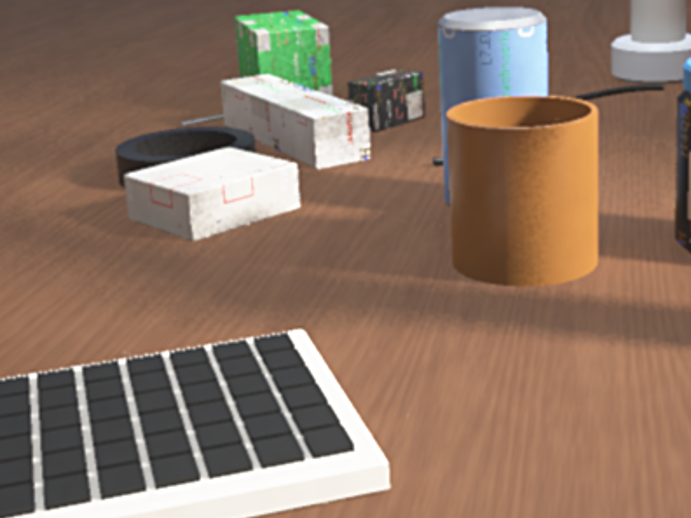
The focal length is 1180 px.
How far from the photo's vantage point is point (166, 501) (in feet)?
1.353

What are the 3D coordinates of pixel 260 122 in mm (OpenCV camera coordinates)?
(-68, -109, 938)

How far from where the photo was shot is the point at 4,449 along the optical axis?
1.470 feet

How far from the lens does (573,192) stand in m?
0.606

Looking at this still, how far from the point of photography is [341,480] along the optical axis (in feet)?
1.400

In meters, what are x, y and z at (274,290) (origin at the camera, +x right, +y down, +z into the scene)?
(-0.038, 0.017, 0.634)

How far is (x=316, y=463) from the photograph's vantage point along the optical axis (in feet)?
1.410

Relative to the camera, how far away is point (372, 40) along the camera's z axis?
1.394 metres

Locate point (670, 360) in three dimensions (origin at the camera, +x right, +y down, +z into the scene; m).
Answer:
(0.144, 0.045, 0.524)

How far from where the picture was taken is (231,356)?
1.689 feet

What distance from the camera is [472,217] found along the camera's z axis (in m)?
0.619

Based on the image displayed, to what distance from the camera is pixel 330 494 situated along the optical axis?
1.402 ft
